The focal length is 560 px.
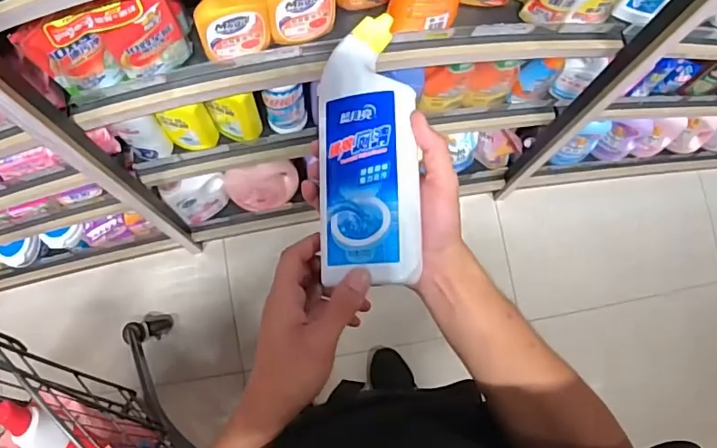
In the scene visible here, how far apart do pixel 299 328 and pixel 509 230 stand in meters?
1.346

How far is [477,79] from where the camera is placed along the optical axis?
1.008 metres

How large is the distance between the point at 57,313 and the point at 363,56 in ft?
4.598

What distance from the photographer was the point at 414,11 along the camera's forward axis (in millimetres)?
734

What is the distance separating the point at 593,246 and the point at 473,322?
55.75 inches

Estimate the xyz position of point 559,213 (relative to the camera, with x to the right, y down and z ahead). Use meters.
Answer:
(0.632, -0.045, 1.691)

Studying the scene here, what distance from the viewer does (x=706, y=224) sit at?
1700mm

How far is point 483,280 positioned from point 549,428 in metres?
0.132

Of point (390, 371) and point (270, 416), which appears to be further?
point (390, 371)

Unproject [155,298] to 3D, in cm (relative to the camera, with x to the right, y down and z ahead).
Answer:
(-58.0, 20.3, 151.8)

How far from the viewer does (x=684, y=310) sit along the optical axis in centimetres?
164.9

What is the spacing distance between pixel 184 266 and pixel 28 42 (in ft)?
3.485

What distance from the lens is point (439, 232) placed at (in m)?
0.443

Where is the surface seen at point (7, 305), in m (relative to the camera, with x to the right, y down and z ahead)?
(-1.094, 0.221, 1.486)

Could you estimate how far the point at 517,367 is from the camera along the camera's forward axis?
42.1 cm

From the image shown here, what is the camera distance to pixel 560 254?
1.668 meters

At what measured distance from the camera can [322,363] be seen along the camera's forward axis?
40.0cm

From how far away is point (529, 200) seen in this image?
1.664 metres

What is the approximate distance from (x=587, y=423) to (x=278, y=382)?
243mm
